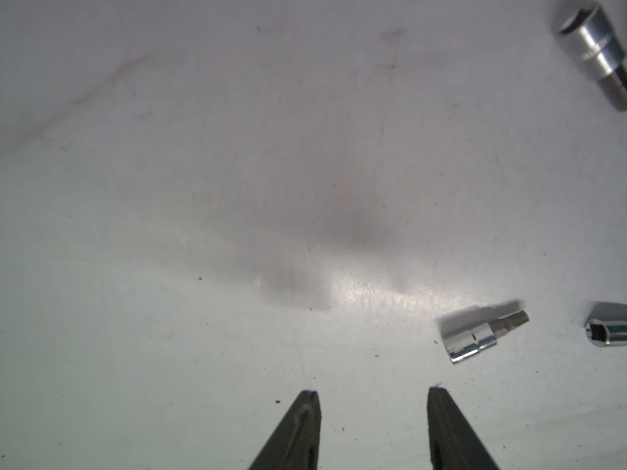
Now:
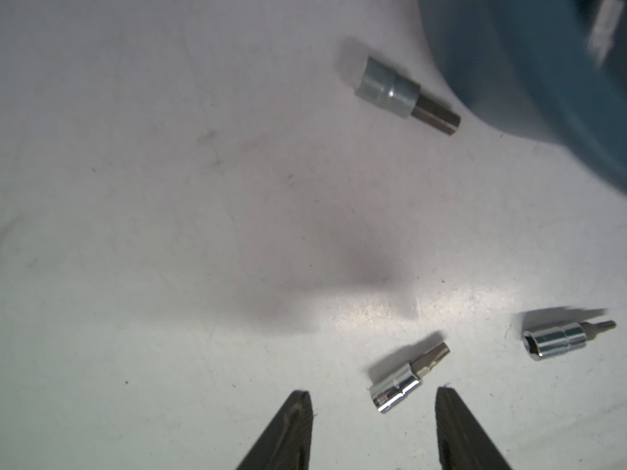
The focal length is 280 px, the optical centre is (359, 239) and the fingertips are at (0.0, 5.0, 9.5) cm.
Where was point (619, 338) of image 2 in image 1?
out of view
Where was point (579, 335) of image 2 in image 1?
out of view
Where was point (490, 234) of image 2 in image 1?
[602, 220]
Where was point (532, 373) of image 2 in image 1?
[577, 359]
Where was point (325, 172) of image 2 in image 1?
[490, 112]
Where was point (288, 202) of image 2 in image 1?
[442, 131]
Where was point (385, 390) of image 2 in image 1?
[462, 343]
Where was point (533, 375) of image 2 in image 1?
[578, 362]
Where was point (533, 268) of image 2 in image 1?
[622, 262]
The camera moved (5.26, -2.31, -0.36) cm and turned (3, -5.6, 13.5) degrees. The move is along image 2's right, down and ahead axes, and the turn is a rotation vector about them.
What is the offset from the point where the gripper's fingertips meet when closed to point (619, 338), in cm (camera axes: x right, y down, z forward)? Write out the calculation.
Same point in image 1: out of view, so can't triangulate
Depth ~ 12.4 cm
Right of the camera ~ 11.6 cm
Down from the camera ~ 4.1 cm
Offset = (right, down, depth) - fingertips = (11.6, 4.1, 12.4) - (0.0, 5.0, 9.5) = (11.6, -0.9, 2.9) cm
Between the fingers? no
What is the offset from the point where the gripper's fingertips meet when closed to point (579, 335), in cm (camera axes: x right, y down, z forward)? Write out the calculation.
Same point in image 1: out of view, so can't triangulate
Depth ~ 11.4 cm
Right of the camera ~ 9.0 cm
Down from the camera ~ 3.7 cm
Offset = (right, down, depth) - fingertips = (9.0, 3.7, 11.4) - (0.0, 5.0, 9.5) = (9.0, -1.3, 1.9) cm
Between the fingers? no
